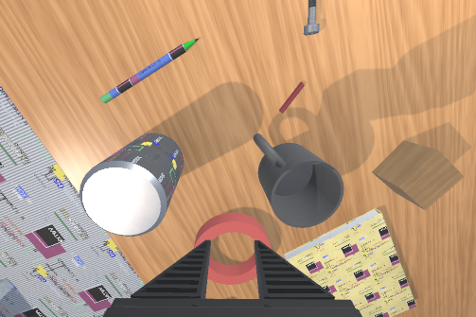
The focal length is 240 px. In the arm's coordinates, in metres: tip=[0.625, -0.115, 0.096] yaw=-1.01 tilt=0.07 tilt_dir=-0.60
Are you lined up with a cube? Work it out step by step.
Cube: pixel (417, 173)
Spot straight below the gripper: (224, 174)
Gap right in the picture ≈ 0.212 m
Gap up in the picture ≈ 0.016 m
Picture right, in the arm's axes = (cos(yaw), sin(yaw)) = (cos(-1.01), sin(-1.01)) = (0.532, -0.847)
Picture up, in the arm's axes = (-sin(yaw), cos(yaw)) = (0.847, 0.532)
Move = gap right × picture right + gap up × picture up = 0.212 × (0.532, -0.847) + 0.016 × (0.847, 0.532) = (0.126, -0.171) m
New position = tip + move = (0.625, -0.115) + (0.126, -0.171) = (0.751, -0.286) m
Distance to move = √(0.126² + (-0.171)²) = 0.212 m
Lined up (within 0.02 m)? 0.212 ≥ 0.02, so no
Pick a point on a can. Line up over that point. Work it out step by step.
Can: pixel (133, 185)
Spot straight below the gripper: (224, 174)
Gap right in the picture ≈ -0.072 m
Gap up in the picture ≈ 0.036 m, after correcting for the viewing angle (in raw pixels, the point is below the landing spot)
Picture right, in the arm's axes = (cos(yaw), sin(yaw)) = (cos(-1.01), sin(-1.01)) = (0.532, -0.847)
Picture up, in the arm's axes = (-sin(yaw), cos(yaw)) = (0.847, 0.532)
Move = gap right × picture right + gap up × picture up = -0.072 × (0.532, -0.847) + 0.036 × (0.847, 0.532) = (-0.008, 0.080) m
New position = tip + move = (0.625, -0.115) + (-0.008, 0.080) = (0.617, -0.035) m
Distance to move = √((-0.008)² + 0.080²) = 0.080 m
Lined up before the move (within 0.02 m)? 0.080 ≥ 0.02, so no
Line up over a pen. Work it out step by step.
Pen: pixel (147, 71)
Spot straight below the gripper: (224, 174)
Gap right in the picture ≈ -0.081 m
Gap up in the picture ≈ 0.118 m
Picture right, in the arm's axes = (cos(yaw), sin(yaw)) = (cos(-1.01), sin(-1.01)) = (0.532, -0.847)
Picture up, in the arm's axes = (-sin(yaw), cos(yaw)) = (0.847, 0.532)
Move = gap right × picture right + gap up × picture up = -0.081 × (0.532, -0.847) + 0.118 × (0.847, 0.532) = (0.057, 0.131) m
New position = tip + move = (0.625, -0.115) + (0.057, 0.131) = (0.682, 0.016) m
Distance to move = √(0.057² + 0.131²) = 0.143 m
Lined up before the move (within 0.02 m)? 0.143 ≥ 0.02, so no
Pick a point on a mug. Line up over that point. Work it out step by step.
Mug: pixel (300, 186)
Spot straight below the gripper: (224, 174)
Gap right in the picture ≈ 0.100 m
Gap up in the picture ≈ -0.018 m
Picture right, in the arm's axes = (cos(yaw), sin(yaw)) = (cos(-1.01), sin(-1.01)) = (0.532, -0.847)
Picture up, in the arm's axes = (-sin(yaw), cos(yaw)) = (0.847, 0.532)
Move = gap right × picture right + gap up × picture up = 0.100 × (0.532, -0.847) + (-0.018) × (0.847, 0.532) = (0.038, -0.094) m
New position = tip + move = (0.625, -0.115) + (0.038, -0.094) = (0.663, -0.209) m
Distance to move = √(0.038² + (-0.094)²) = 0.101 m
Lined up before the move (within 0.02 m)? 0.101 ≥ 0.02, so no
